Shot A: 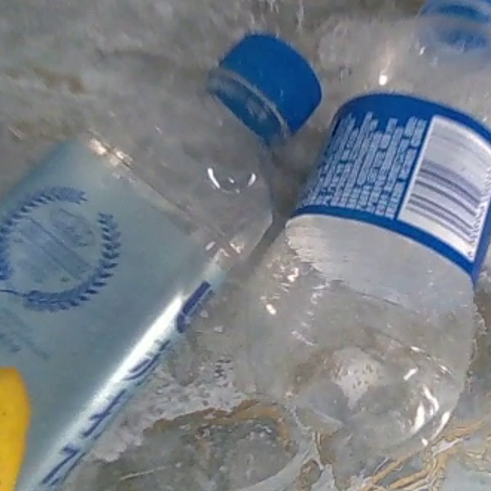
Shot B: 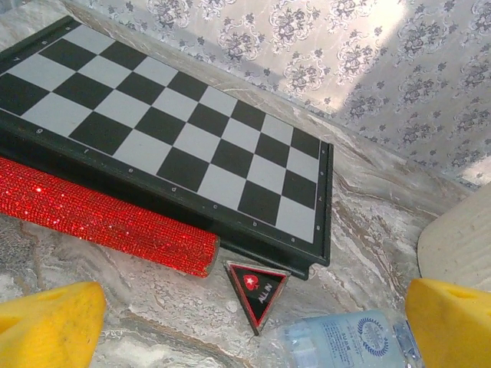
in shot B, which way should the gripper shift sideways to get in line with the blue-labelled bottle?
right
